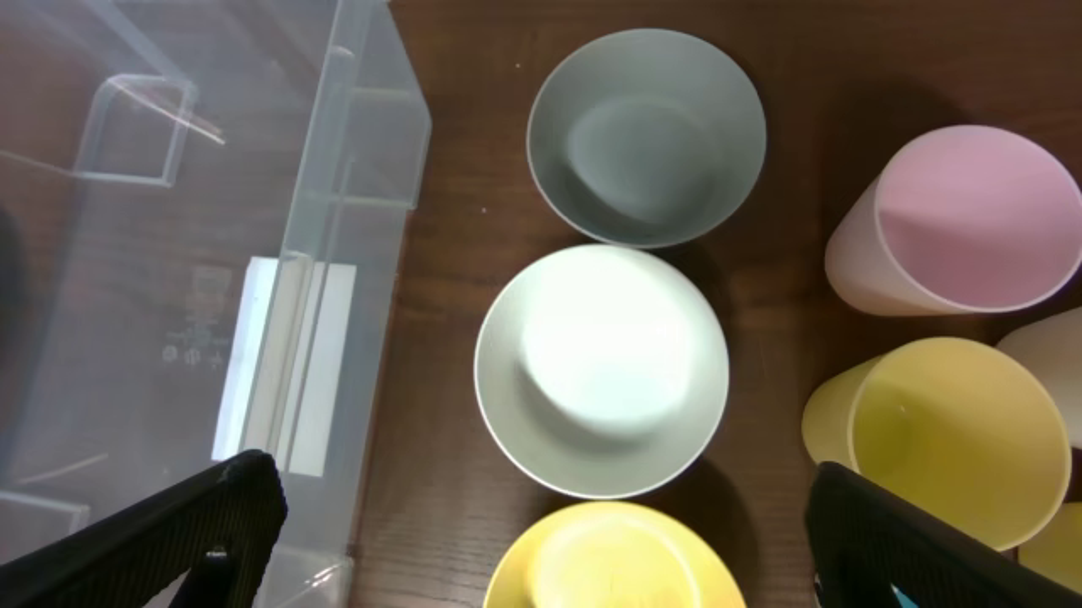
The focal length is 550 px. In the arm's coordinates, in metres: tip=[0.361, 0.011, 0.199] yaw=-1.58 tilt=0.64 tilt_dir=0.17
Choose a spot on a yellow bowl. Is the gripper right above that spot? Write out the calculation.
Yellow bowl: pixel (606, 554)
Where the gripper would land: (586, 445)
Offset right in the image ≈ 0.010 m
Offset up in the image ≈ -0.056 m
Image right, in the arm's axes = (cos(yaw), sin(yaw)) = (cos(-1.58), sin(-1.58)) = (-0.009, -1.000)
Image up, in the arm's axes = (-sin(yaw), cos(yaw)) = (1.000, -0.009)
Move = offset right × image right + offset up × image up = 0.010 × (-0.009, -1.000) + (-0.056) × (1.000, -0.009) = (-0.056, -0.009) m
Goal = tip + move = (0.361, 0.011) + (-0.056, -0.009) = (0.305, 0.002) m
Distance to move = √((-0.056)² + (-0.009)²) = 0.057 m
Lined up (within 0.02 m)? 0.057 ≥ 0.02, so no
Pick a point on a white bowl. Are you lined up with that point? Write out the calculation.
White bowl: pixel (602, 355)
Where the gripper would land: (586, 445)
Offset right in the image ≈ 0.010 m
Offset up in the image ≈ 0.048 m
Image right, in the arm's axes = (cos(yaw), sin(yaw)) = (cos(-1.58), sin(-1.58)) = (-0.009, -1.000)
Image up, in the arm's axes = (-sin(yaw), cos(yaw)) = (1.000, -0.009)
Move = offset right × image right + offset up × image up = 0.010 × (-0.009, -1.000) + 0.048 × (1.000, -0.009) = (0.048, -0.010) m
Goal = tip + move = (0.361, 0.011) + (0.048, -0.010) = (0.409, 0.001) m
Distance to move = √(0.048² + (-0.010)²) = 0.049 m
Lined up (within 0.02 m)? 0.049 ≥ 0.02, so no
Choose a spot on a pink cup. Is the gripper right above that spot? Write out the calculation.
Pink cup: pixel (956, 242)
Where the gripper would land: (586, 445)
Offset right in the image ≈ 0.185 m
Offset up in the image ≈ 0.101 m
Image right, in the arm's axes = (cos(yaw), sin(yaw)) = (cos(-1.58), sin(-1.58)) = (-0.009, -1.000)
Image up, in the arm's axes = (-sin(yaw), cos(yaw)) = (1.000, -0.009)
Move = offset right × image right + offset up × image up = 0.185 × (-0.009, -1.000) + 0.101 × (1.000, -0.009) = (0.099, -0.186) m
Goal = tip + move = (0.361, 0.011) + (0.099, -0.186) = (0.460, -0.175) m
Distance to move = √(0.099² + (-0.186)²) = 0.211 m
Lined up (within 0.02 m)? 0.211 ≥ 0.02, so no
